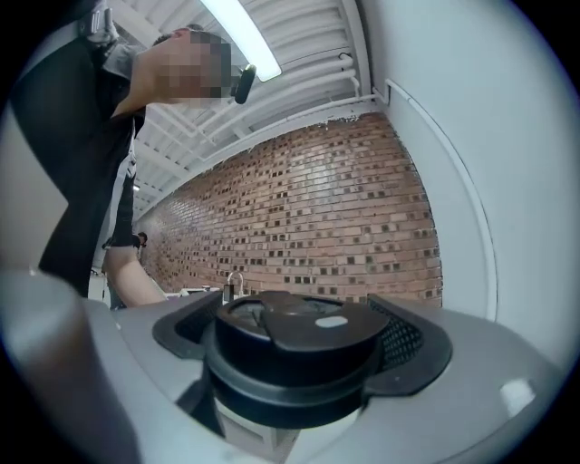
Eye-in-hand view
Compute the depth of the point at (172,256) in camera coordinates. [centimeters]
It's 165.6 cm away.
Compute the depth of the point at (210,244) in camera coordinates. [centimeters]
It's 132.8 cm away.
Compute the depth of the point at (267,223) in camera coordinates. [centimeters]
It's 110.4 cm away.
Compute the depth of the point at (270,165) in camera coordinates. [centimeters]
It's 128.6 cm away.
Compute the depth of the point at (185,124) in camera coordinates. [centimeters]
It's 130.2 cm away.
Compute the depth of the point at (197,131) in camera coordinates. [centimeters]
It's 134.3 cm away.
